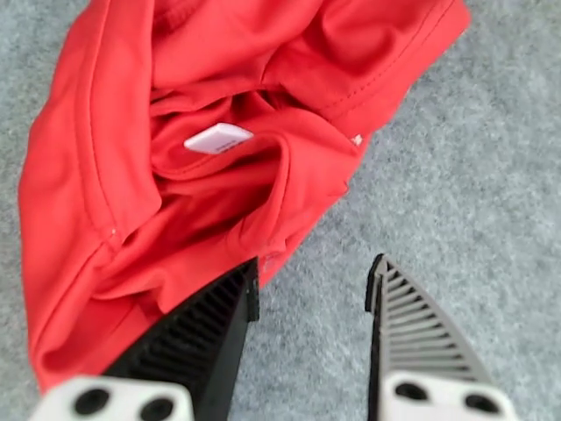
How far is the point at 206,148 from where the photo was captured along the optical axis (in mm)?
159

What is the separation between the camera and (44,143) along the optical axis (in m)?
0.151

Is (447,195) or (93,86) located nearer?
(93,86)

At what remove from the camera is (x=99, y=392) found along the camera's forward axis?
0.236 ft

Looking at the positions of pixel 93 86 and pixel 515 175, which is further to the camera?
pixel 515 175

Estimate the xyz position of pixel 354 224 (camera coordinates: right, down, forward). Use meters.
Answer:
(0.038, 0.008, 0.187)

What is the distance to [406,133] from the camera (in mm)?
191

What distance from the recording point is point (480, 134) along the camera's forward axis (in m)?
0.194

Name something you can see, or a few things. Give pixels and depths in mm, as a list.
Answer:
- crumpled red shirt [176, 194]: 163 mm

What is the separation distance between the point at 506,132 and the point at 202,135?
0.148m

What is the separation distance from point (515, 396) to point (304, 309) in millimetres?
112

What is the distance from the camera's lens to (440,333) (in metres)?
0.092

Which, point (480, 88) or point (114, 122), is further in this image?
point (480, 88)

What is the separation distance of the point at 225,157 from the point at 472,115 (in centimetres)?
12.3

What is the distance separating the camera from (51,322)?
0.470 feet

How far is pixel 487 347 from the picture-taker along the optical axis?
0.190 m

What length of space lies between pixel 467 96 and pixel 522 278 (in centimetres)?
9.2

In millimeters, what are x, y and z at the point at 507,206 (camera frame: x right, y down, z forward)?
(114, 0, 194)
